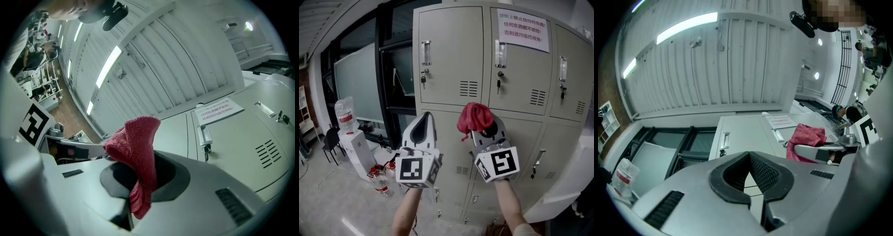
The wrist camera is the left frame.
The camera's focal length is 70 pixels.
Is the surface at [171, 149] at less than 0.67 feet from the camera?

No.

How far is the surface at [171, 149] away from the red cloth located at [136, 147], in feet?

0.8 feet.

i need the depth for the red cloth located at [136, 147]
Use feet.

0.2 feet.

Let me know the depth of the surface at [125, 66]. Use feet.

4.7 feet.

Where along the depth axis is the surface at [101, 100], counting from the camera, in feet?

8.2 feet.

